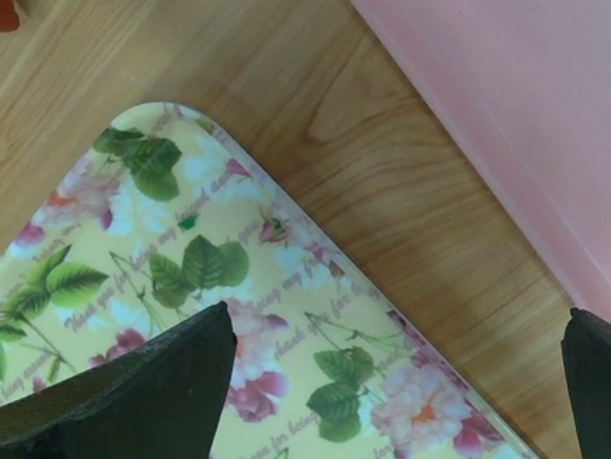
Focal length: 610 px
What is the distance between the camera and the surface at column 115, row 223? Report lengths in cm. A rough figure will do. Reply in plain English.
Answer:
The distance from the camera to the surface at column 115, row 223 is 20 cm.
Tell me how far it is between the surface at column 325, row 101 and the surface at column 255, row 54. Report lengths in cm. A rough figure will do. Reply in plain English.
Answer:
A straight line from the surface at column 325, row 101 to the surface at column 255, row 54 would be 2 cm long.
How far does the surface at column 255, row 54 lie from the point of view of this shot? Report lengths in cm. A rough figure will do. Reply in plain English.
Answer:
The distance from the camera to the surface at column 255, row 54 is 17 cm.
Please report the distance between the lens and the surface at column 543, row 54. Report lengths in cm. A rough figure will do. Reply in plain English.
Answer:
The camera is separated from the surface at column 543, row 54 by 15 cm.
Depth check: which is nearer the camera, the surface at column 517, row 183 or the surface at column 387, row 411? Reply in plain English.
Answer:
Comparing the surface at column 517, row 183 with the surface at column 387, row 411, the nearer to the camera is the surface at column 517, row 183.
